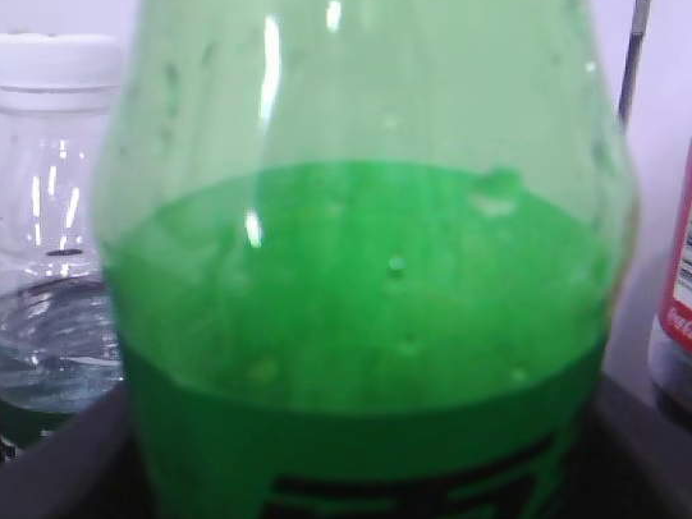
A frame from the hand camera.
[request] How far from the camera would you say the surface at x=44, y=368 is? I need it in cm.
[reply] 15.9 cm.
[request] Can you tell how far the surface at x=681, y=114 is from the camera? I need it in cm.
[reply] 22.0 cm.
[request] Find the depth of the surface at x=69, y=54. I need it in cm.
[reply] 14.9 cm.
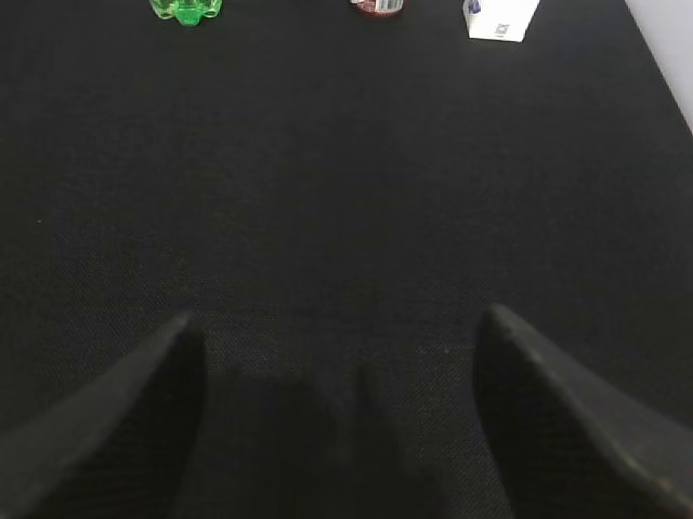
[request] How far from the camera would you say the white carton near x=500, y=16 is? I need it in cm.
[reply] 45.4 cm.
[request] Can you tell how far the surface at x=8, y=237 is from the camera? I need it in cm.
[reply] 30.7 cm.
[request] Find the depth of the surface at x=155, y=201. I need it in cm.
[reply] 33.2 cm.
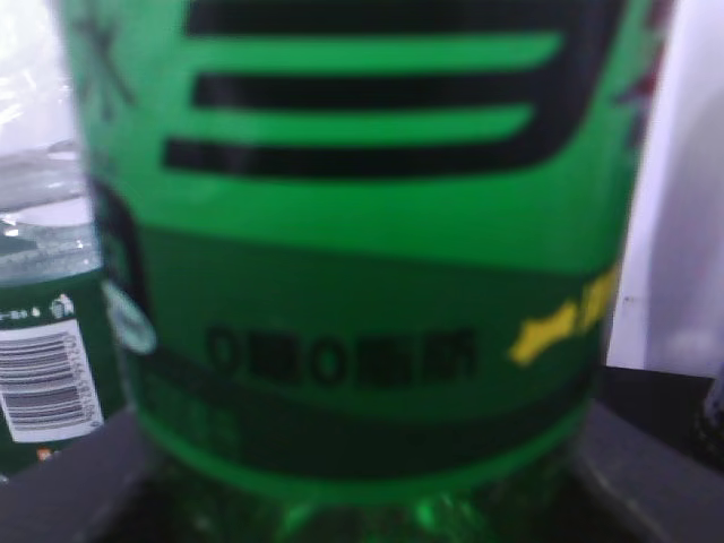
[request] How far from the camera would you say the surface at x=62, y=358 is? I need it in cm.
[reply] 12.3 cm.
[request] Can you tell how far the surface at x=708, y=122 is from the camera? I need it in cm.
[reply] 18.2 cm.
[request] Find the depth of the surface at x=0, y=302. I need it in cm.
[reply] 11.5 cm.
